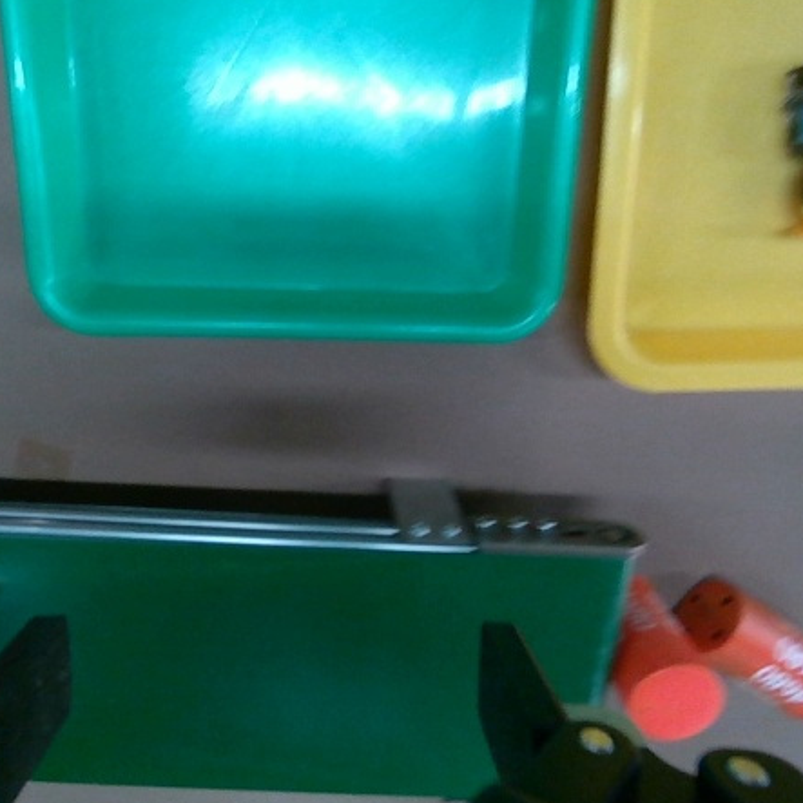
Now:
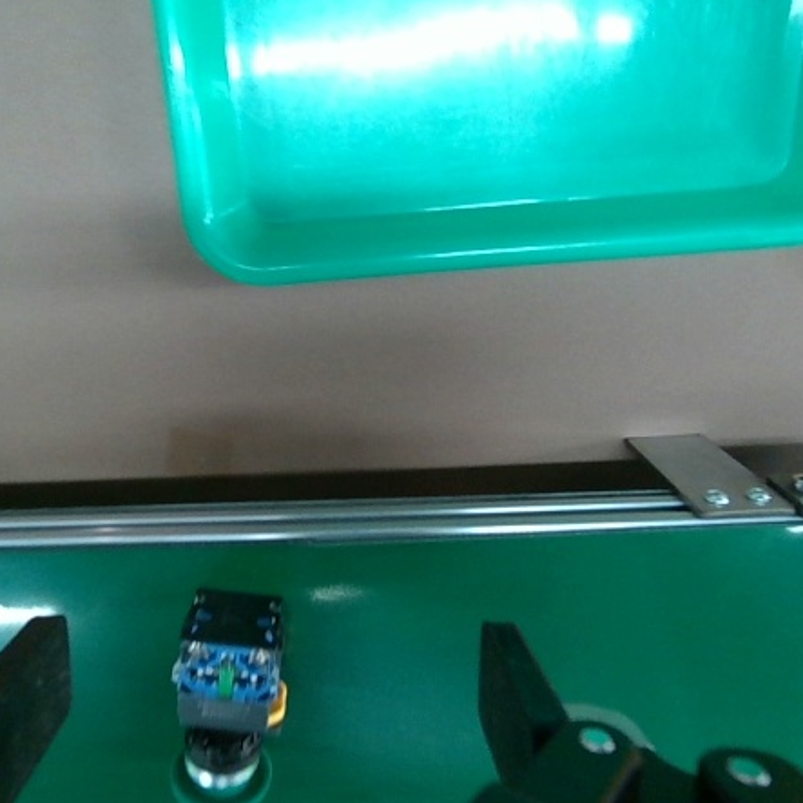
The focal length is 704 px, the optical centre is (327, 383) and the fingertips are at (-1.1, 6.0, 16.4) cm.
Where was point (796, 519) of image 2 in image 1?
[470, 549]
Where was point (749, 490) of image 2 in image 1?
[446, 525]
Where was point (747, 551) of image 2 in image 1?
[423, 571]
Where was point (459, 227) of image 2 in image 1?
[249, 303]
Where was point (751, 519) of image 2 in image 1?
[435, 547]
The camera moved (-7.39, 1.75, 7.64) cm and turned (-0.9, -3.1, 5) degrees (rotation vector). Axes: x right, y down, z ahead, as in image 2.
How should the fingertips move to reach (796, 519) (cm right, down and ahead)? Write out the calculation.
Match in image 1: (470, 549)
Lens distortion: small
Corrected for the turn = (470, 549) rotated by (0.9, 3.1, -5) degrees = (523, 525)
Disparity in x = 523 - 796 = -273 px
Pixels from centre = 523 - 327 = 196 px
Depth = (focal length · move right - pixels from centre · move ahead) / disparity = (704 · (-7.39) - 196 · 7.64) / (-273) = (-5202.56 - 1497.44) / (-273) = -6700 / (-273) = 24.5 cm
Right of the camera ≈ 16.5 cm
Down from the camera ≈ 4.8 cm
From the fingertips = (right, down, depth) - fingertips = (16.5, 4.8, 24.5) - (-1.1, 6.0, 16.4) = (17.6, -1.2, 8.1) cm
Between the fingers? no
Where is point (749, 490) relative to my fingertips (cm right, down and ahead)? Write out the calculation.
Match in image 1: (446, 525)
Lens distortion: small
Corrected for the turn = (446, 525) rotated by (0.9, 3.1, -5) degrees = (497, 502)
Disparity in x = 497 - 749 = -252 px
Pixels from centre = 497 - 327 = 170 px
Depth = (focal length · move right - pixels from centre · move ahead) / disparity = (704 · (-7.39) - 170 · 7.64) / (-252) = (-5202.56 - 1298.8) / (-252) = -6501.36 / (-252) = 25.8 cm
Right of the camera ≈ 15.7 cm
Down from the camera ≈ 4.0 cm
From the fingertips = (right, down, depth) - fingertips = (15.7, 4.0, 25.8) - (-1.1, 6.0, 16.4) = (16.8, -2.0, 9.4) cm
Between the fingers? no
